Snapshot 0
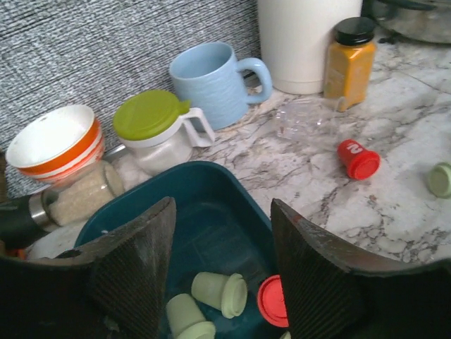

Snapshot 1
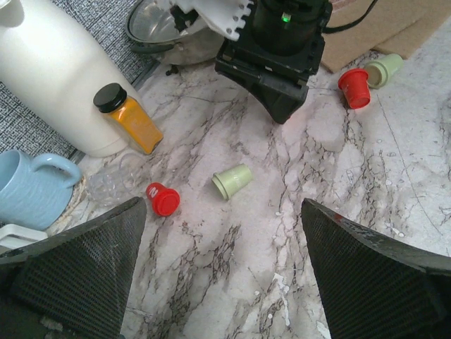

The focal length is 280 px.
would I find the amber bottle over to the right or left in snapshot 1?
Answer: Left.
